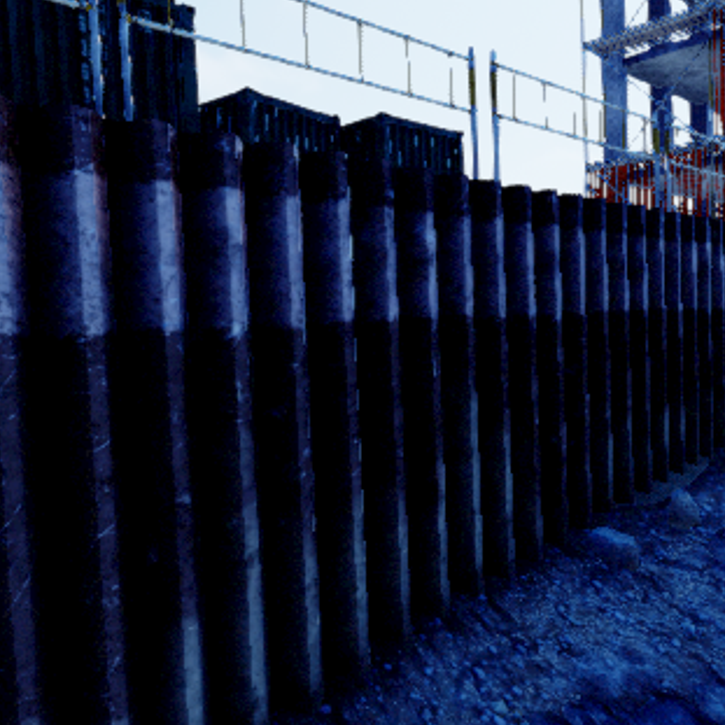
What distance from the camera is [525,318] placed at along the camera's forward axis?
7254mm

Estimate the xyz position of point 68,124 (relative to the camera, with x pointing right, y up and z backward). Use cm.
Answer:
(-160, 128, -395)

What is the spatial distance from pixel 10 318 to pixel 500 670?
450cm

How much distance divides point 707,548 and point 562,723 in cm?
322

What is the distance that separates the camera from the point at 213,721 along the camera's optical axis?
4777mm

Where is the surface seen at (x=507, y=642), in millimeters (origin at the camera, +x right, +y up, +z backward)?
(1174, -2320, -6238)

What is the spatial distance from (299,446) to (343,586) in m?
1.19

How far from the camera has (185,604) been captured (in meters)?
4.46

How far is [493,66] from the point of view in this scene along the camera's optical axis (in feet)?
24.8

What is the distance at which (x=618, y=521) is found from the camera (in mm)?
8318

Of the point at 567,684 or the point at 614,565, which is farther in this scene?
the point at 614,565

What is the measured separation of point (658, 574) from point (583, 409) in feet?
5.80

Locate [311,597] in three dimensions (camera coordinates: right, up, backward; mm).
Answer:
(-376, -1658, -5206)

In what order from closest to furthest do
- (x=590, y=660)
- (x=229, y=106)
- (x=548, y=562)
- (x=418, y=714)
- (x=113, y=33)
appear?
1. (x=418, y=714)
2. (x=590, y=660)
3. (x=548, y=562)
4. (x=113, y=33)
5. (x=229, y=106)

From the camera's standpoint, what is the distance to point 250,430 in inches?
190

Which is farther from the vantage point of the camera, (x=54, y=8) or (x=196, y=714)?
(x=54, y=8)

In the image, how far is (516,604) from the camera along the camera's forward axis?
264 inches

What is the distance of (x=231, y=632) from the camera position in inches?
189

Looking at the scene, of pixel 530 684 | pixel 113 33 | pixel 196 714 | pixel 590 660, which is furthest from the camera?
pixel 113 33

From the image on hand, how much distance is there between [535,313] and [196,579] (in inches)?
167

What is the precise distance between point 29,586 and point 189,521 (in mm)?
1008

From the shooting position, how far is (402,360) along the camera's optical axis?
241 inches

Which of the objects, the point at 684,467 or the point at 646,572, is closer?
the point at 646,572
